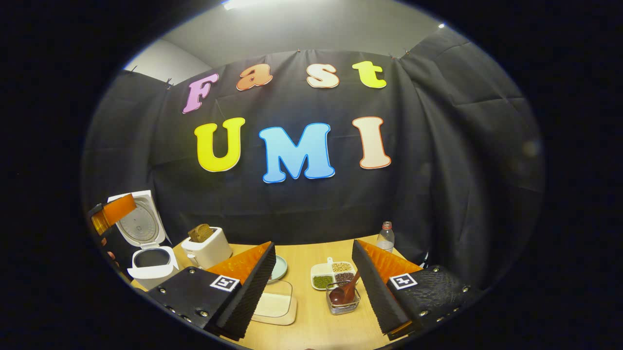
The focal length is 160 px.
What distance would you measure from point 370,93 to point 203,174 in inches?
42.31

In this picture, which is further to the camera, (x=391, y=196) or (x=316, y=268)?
(x=391, y=196)

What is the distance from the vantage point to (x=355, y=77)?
759 mm

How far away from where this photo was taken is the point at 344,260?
20.45 inches

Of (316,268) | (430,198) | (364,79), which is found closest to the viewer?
(316,268)

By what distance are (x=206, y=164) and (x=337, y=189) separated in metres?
0.687

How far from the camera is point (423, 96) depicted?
0.677 meters

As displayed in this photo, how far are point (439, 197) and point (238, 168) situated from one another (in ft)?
3.331

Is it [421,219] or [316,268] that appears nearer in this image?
[316,268]

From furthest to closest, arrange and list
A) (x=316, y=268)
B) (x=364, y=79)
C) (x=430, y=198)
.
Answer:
(x=364, y=79)
(x=430, y=198)
(x=316, y=268)

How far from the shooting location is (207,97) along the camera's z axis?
66.0 cm

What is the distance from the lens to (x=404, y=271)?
0.073m

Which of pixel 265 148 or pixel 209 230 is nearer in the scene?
pixel 209 230

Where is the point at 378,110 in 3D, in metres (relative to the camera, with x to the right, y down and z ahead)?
(0.371, -0.434, 0.752)

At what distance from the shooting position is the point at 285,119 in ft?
2.376

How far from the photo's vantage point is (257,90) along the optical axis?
703 millimetres

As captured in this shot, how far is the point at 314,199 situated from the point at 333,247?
272mm

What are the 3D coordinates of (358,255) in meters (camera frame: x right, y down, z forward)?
(0.041, 0.078, 0.119)

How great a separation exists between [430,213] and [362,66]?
1.129 meters

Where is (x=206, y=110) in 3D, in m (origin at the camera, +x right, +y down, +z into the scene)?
(-0.611, -0.441, 0.663)

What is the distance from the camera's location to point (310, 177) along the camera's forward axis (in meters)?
0.737

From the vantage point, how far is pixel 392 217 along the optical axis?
29.68 inches

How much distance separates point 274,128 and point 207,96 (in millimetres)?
537
